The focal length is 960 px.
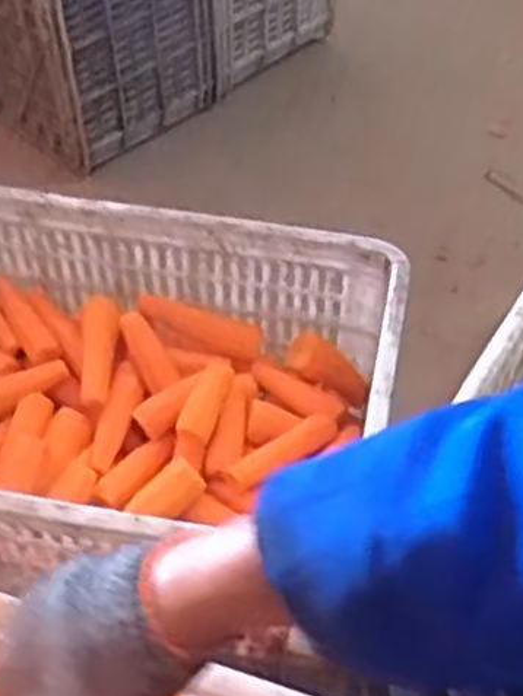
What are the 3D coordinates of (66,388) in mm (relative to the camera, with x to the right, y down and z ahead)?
(-201, 42, 997)

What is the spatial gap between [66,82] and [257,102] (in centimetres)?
38.6

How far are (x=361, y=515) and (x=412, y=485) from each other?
24 millimetres

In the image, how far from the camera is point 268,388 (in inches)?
39.22

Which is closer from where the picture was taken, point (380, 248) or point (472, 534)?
point (472, 534)

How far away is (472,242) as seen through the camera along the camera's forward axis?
4.519 feet

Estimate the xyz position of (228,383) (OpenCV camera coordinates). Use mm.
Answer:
(-32, 34, 948)

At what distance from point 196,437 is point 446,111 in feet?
3.132

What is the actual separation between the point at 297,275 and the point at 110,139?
2.022 feet

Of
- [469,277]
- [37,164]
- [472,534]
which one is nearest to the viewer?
[472,534]

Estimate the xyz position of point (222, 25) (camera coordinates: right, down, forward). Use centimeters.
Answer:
(-6.1, -50.7, 151.4)

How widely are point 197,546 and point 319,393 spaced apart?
564 mm

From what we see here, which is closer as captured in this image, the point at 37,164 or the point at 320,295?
the point at 320,295

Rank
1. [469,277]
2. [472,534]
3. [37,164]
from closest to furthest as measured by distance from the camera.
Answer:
[472,534], [469,277], [37,164]

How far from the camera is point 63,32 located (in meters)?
1.323

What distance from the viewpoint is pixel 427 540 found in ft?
1.197

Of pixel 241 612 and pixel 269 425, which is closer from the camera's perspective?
pixel 241 612

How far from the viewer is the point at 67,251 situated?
3.277 ft

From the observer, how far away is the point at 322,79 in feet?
5.567

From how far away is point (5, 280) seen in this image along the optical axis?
106.9cm

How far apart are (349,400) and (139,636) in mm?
642

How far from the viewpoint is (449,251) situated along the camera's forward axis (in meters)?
1.364

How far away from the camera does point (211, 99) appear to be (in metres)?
1.579
